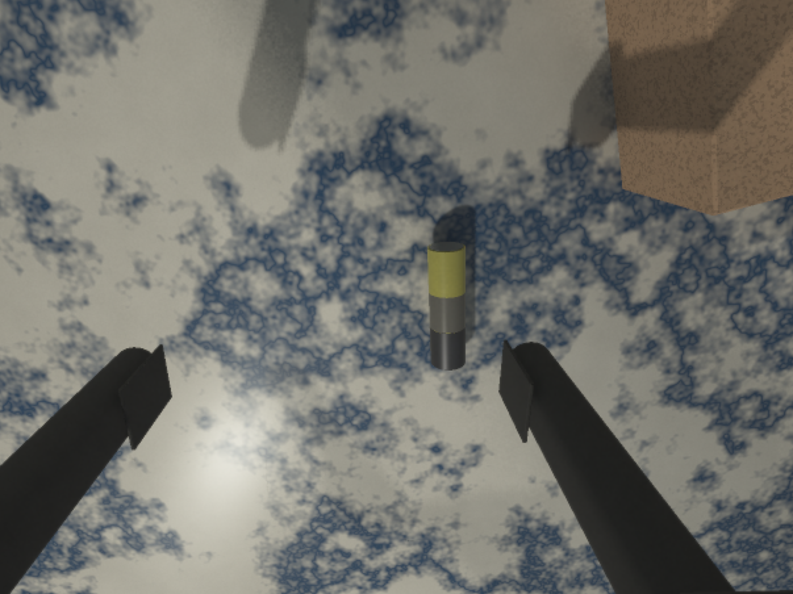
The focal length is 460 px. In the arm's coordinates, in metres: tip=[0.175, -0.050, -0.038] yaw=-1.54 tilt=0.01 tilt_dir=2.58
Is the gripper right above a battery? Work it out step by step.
Battery: pixel (447, 304)
Spot straight below the gripper: (345, 292)
Error right in the picture ≈ 0.040 m
Error up in the picture ≈ 0.000 m
Picture right, in the arm's axes = (cos(yaw), sin(yaw)) = (cos(-1.54), sin(-1.54)) = (0.031, -1.000)
Picture up, in the arm's axes = (-sin(yaw), cos(yaw)) = (1.000, 0.031)
Move = error right · picture right + error up · picture up = 0.040 · (0.031, -1.000) + 0.000 · (1.000, 0.031) = (0.001, -0.040) m
New position = tip + move = (0.175, -0.050) + (0.001, -0.040) = (0.176, -0.090) m
Distance to move = √(0.001² + (-0.040)²) = 0.040 m
Lined up (within 0.02 m)? 0.040 ≥ 0.02, so no
